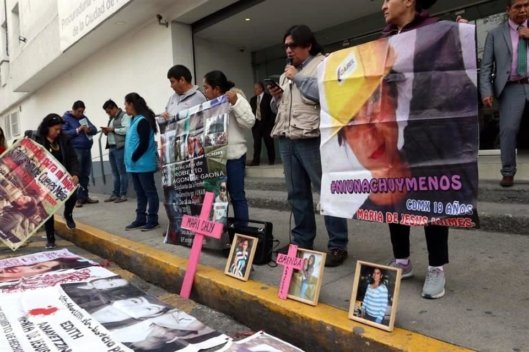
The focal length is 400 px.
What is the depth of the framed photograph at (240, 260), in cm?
300.2
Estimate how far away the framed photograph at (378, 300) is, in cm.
210.5
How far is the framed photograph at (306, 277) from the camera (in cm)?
245.7
